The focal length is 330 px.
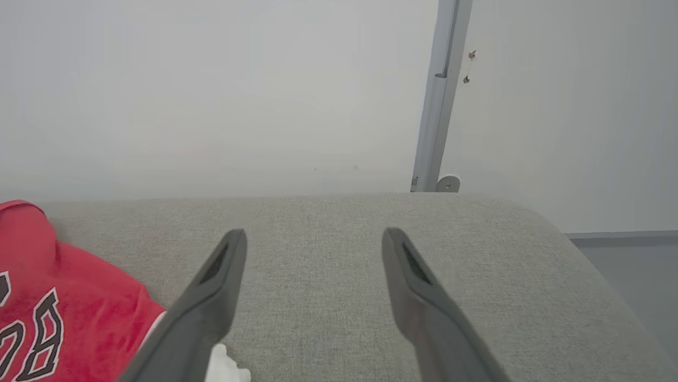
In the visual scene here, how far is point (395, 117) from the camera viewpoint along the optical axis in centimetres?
52.8

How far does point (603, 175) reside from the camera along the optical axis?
69.1cm

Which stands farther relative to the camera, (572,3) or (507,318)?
(572,3)

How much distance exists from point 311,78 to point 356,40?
8.1 centimetres

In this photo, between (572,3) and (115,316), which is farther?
(572,3)

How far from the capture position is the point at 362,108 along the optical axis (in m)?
0.514

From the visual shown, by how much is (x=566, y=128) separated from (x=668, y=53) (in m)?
0.185

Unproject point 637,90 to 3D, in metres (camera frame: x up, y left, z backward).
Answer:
(0.171, -0.505, -0.596)

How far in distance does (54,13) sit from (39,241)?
0.308 meters

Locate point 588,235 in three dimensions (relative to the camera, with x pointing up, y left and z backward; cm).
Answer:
(-9.6, -54.1, -77.7)

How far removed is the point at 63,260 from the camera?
0.296 metres

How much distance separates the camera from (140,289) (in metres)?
0.269

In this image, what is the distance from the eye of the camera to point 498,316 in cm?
28.5

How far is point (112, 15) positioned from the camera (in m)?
0.402

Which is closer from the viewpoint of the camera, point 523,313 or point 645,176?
point 523,313

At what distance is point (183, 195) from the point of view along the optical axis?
562 mm

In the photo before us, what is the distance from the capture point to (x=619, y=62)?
0.566m

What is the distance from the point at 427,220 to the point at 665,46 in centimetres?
53.1

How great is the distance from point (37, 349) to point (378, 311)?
0.265m

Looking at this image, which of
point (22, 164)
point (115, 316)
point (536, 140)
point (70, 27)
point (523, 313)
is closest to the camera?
point (115, 316)

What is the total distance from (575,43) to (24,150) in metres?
0.895

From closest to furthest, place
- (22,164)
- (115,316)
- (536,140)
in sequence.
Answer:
(115,316)
(22,164)
(536,140)

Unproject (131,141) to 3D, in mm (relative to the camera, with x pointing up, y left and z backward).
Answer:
(78, 331, -500)
